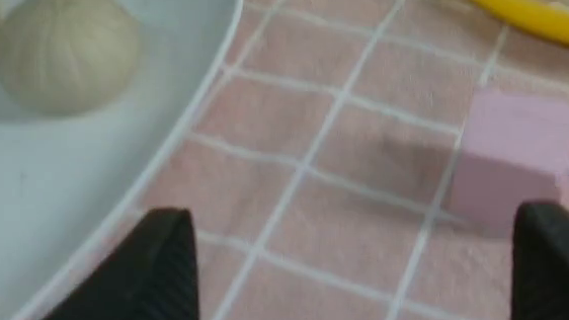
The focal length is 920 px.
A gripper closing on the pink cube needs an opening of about 0.034 m.
